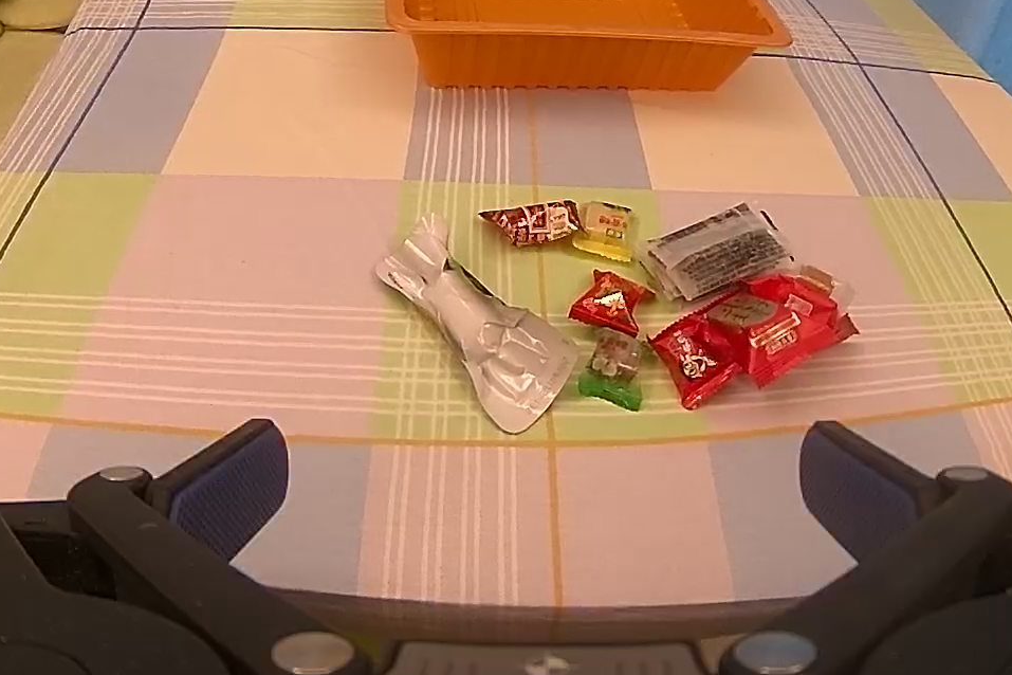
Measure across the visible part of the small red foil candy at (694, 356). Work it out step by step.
Real span ~ 3.8 cm
Endpoints: (675, 321), (714, 393)
Span in the image = sqrt((714 - 675)**2 + (393 - 321)**2) = 82 px
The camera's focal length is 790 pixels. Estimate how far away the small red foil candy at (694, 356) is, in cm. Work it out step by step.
Distance from the camera = focal length * real span / span in the image = 790 * 3.8 / 82 = 36.6 cm
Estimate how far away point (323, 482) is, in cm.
30.3
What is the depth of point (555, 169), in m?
0.47
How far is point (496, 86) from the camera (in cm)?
52.7
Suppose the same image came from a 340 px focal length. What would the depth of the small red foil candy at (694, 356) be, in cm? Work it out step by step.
Distance from the camera = focal length * real span / span in the image = 340 * 3.8 / 82 = 15.8 cm
